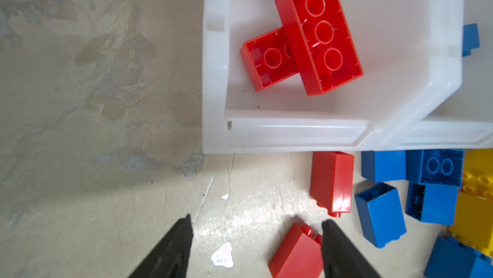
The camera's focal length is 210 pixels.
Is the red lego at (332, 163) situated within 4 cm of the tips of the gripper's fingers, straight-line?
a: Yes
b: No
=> b
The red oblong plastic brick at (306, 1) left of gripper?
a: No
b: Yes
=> a
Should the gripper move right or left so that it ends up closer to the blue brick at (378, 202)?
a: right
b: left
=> a
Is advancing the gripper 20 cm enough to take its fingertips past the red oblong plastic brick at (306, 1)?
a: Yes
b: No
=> a
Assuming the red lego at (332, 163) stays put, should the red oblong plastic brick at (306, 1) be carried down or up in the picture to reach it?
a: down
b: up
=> a
